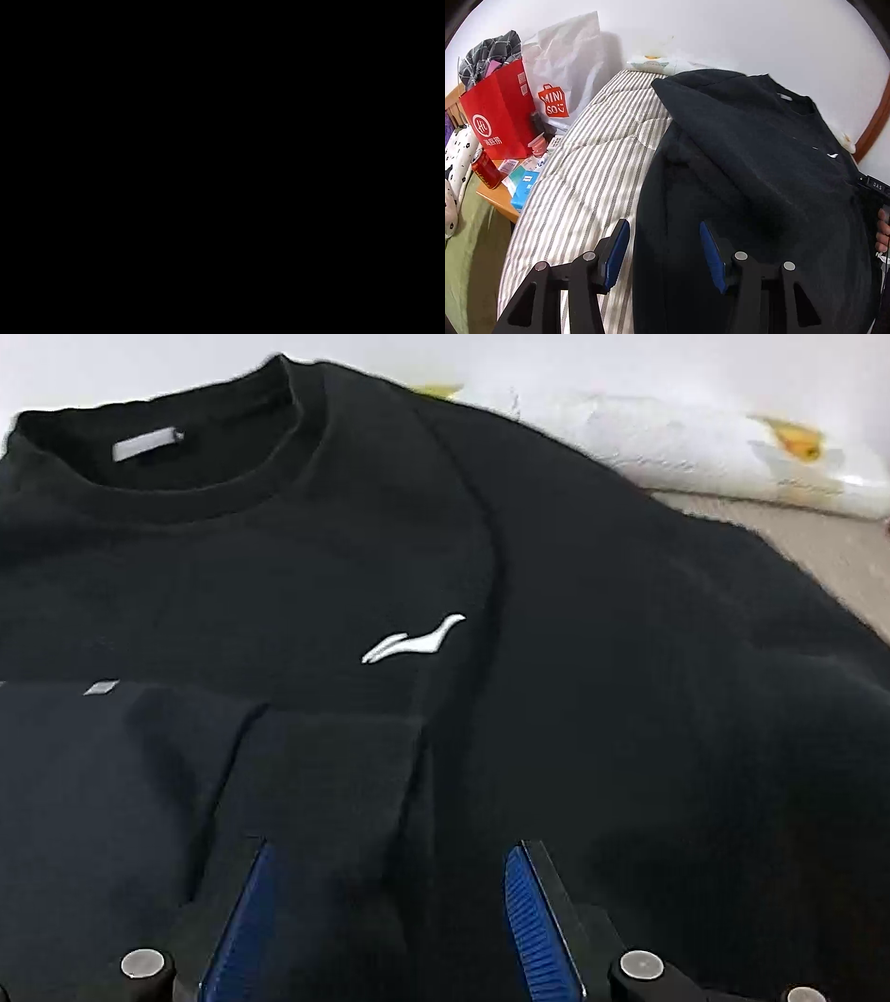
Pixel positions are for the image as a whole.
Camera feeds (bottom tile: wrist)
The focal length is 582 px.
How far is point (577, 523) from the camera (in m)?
0.240
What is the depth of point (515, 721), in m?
0.186
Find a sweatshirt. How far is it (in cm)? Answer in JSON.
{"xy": [287, 591], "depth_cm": 22.7}
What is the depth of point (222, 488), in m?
0.247
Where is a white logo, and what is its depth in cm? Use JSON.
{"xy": [416, 644], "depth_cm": 20.7}
